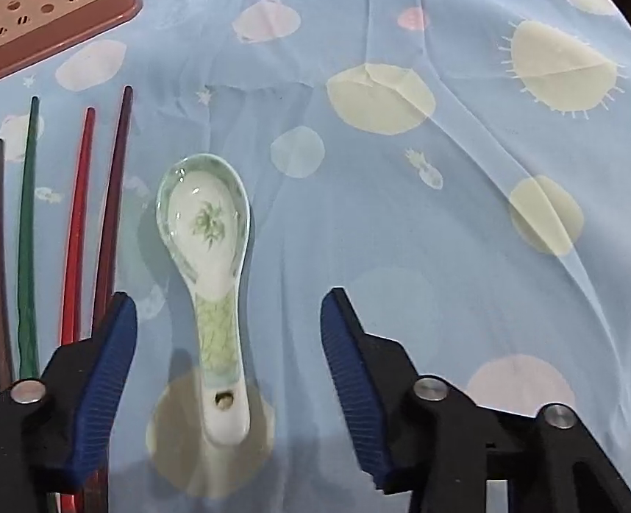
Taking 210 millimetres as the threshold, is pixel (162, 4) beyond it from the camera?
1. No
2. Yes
2
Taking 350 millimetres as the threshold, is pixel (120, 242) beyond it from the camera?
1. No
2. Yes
1
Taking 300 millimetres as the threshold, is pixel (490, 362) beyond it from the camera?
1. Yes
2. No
2
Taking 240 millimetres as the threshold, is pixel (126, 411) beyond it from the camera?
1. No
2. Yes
1
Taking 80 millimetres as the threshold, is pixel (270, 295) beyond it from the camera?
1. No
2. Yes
2
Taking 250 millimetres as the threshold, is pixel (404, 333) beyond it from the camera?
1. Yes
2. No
2
